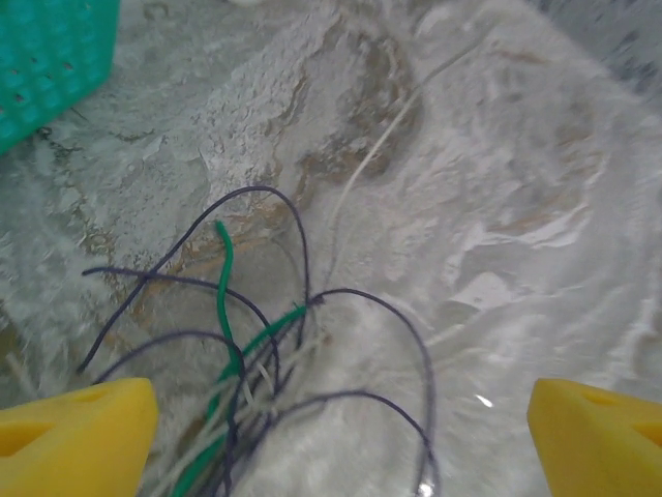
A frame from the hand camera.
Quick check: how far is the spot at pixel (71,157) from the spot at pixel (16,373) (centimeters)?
Around 9 cm.
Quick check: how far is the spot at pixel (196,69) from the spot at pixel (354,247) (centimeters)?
Around 13 cm.
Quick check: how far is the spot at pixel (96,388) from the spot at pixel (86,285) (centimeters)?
Around 10 cm.
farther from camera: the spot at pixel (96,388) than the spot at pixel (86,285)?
No.
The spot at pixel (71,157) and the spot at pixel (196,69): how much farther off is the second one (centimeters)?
Around 3 cm.
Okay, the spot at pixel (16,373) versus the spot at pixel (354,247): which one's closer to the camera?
The spot at pixel (16,373).
